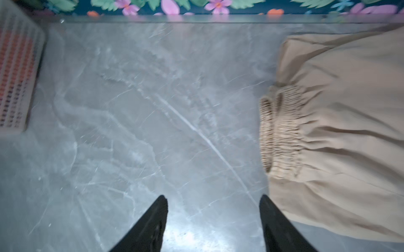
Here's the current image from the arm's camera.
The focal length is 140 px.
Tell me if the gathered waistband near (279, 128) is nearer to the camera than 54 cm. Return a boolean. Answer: True
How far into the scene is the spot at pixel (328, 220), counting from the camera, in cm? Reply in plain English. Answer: The spot at pixel (328, 220) lies at roughly 21.7 cm from the camera.
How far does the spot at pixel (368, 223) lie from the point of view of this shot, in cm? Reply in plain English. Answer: Relative to the camera, the spot at pixel (368, 223) sits at a depth of 20.5 cm.
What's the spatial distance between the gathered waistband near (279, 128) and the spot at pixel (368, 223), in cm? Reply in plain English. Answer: The Euclidean distance from the gathered waistband near (279, 128) to the spot at pixel (368, 223) measures 17.7 cm.
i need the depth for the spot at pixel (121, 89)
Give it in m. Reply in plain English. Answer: In camera coordinates, the spot at pixel (121, 89) has a depth of 0.341 m.
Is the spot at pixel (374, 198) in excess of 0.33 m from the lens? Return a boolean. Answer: False
